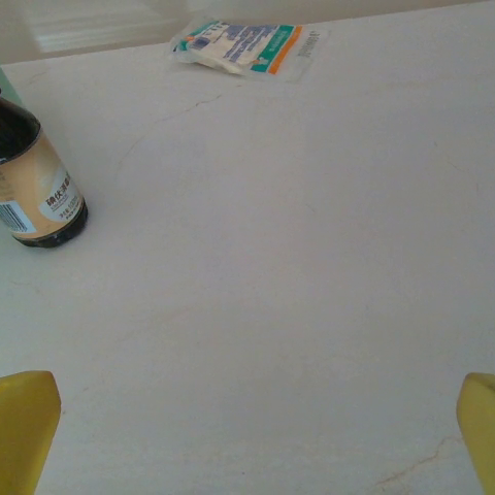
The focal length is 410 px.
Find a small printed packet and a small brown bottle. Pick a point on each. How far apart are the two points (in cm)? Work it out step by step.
Small printed packet: pixel (243, 43), depth ≈ 35.1 cm
Small brown bottle: pixel (6, 155), depth ≈ 18.6 cm
Offset across the image ≈ 17.2 cm
Depth offset = 35.1 − 18.6 = 16.5 cm
Total distance = √(offset across the image² + depth offset²) = √(17.2² + 16.5²) = 23.8 cm
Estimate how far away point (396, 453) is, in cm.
14.4
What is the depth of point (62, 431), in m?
0.164
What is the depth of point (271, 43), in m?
0.351
